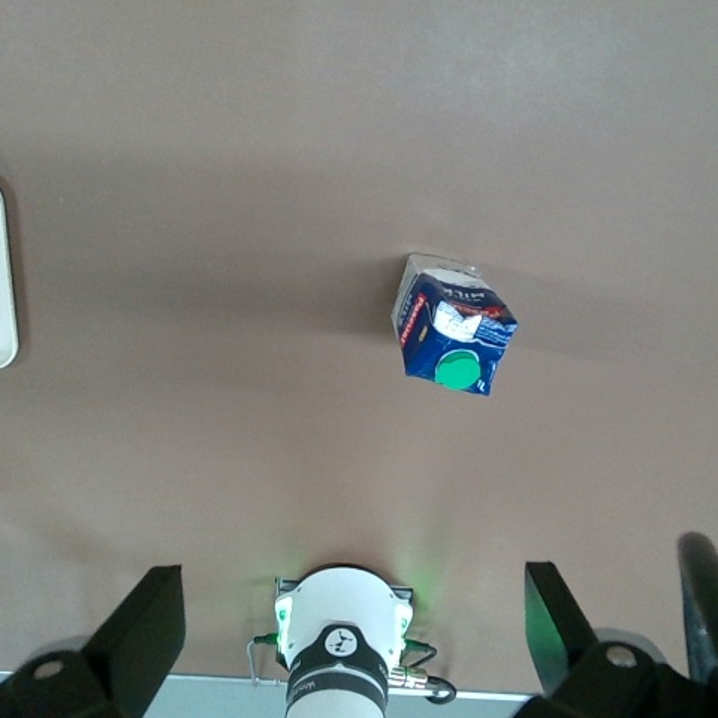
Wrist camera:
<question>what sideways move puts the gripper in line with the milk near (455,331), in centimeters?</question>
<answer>5.9 centimeters right</answer>
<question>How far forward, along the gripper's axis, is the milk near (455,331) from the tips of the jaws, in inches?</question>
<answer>approximately 10.4 inches</answer>
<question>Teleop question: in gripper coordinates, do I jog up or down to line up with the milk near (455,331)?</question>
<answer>up</answer>
